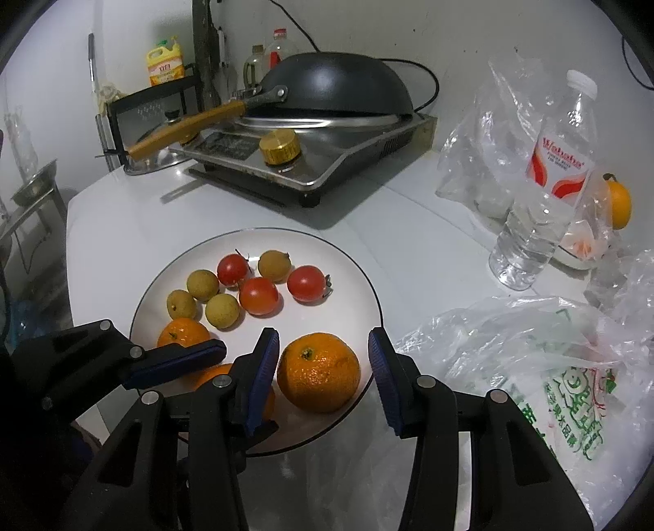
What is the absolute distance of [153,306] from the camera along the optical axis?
0.532 feet

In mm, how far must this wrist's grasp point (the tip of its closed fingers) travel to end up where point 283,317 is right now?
60

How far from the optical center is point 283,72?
31.5 centimetres

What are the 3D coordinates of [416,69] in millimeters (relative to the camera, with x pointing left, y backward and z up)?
(-209, -402, 442)

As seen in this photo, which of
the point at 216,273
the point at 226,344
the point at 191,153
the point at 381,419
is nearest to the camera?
the point at 381,419

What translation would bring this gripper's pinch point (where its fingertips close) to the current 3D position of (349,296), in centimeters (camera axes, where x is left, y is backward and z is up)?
(-1.8, -5.0, 1.5)

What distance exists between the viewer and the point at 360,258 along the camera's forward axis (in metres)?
0.24

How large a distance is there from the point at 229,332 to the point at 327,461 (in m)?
0.11

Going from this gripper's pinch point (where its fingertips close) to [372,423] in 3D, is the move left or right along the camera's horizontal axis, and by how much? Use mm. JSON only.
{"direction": "right", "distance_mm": 28}

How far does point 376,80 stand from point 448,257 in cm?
29.6

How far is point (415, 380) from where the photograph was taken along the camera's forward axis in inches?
3.08

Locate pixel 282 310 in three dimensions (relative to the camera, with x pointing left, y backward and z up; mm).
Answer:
(31, -186, -32)

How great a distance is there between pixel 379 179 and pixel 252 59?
59.7 centimetres

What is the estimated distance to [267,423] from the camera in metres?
0.09

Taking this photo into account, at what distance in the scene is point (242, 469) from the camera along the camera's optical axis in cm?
7.5

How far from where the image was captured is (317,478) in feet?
0.35

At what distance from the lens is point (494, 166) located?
0.22m

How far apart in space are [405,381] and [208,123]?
36.7 cm

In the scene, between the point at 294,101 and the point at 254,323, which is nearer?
the point at 254,323

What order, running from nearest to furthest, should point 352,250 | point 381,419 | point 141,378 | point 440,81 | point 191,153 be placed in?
point 141,378 < point 381,419 < point 352,250 < point 191,153 < point 440,81

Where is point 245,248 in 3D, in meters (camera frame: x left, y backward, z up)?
(0.067, -0.210, 0.016)

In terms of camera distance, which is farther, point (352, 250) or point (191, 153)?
point (191, 153)

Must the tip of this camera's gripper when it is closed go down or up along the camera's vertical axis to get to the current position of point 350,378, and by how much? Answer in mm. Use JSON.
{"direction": "down", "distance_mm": 20}

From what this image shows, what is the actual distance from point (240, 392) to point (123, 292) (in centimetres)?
21.9

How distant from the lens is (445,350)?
143mm

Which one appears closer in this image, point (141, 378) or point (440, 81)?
point (141, 378)

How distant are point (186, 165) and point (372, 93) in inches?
14.72
